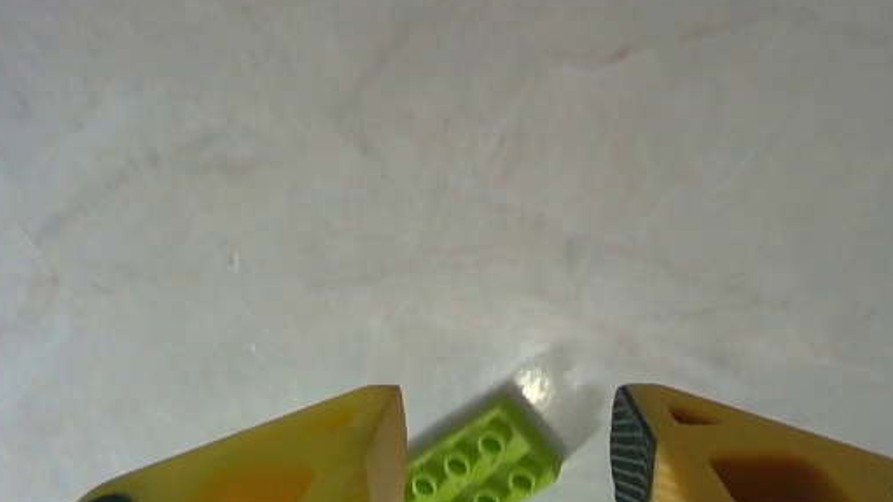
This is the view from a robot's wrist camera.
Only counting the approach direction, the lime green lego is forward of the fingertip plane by 3.8 inches.
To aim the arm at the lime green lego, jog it 0.1 inches to the left and 4.7 inches down.
